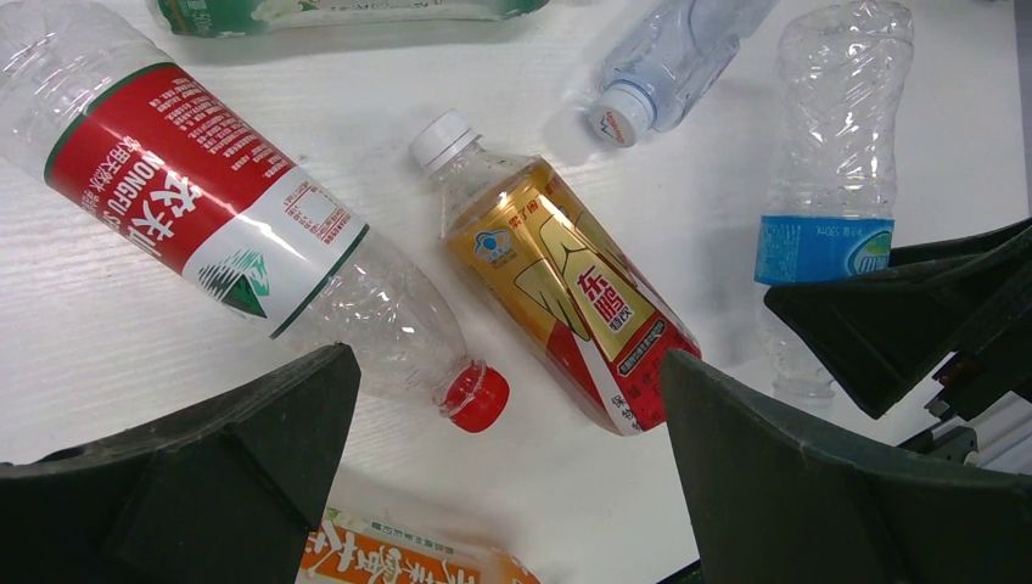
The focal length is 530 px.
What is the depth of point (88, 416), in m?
0.218
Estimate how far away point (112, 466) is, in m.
0.064
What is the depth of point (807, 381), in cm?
29.3
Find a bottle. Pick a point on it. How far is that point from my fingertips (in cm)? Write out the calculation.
Where the fingertips would meet: at (506, 356), depth ≈ 14.9 cm
Bottle: at (116, 128), depth ≈ 16.8 cm
Ahead = object depth − fingertip depth = 16.8 − 14.9 = 1.9 cm
Right of the fingertips ≈ -12.7 cm
Down from the fingertips ≈ -7.1 cm
Total distance = √(ahead² + right² + down²) = √(1.9² + (-12.7)² + (-7.1)²) = 14.7 cm
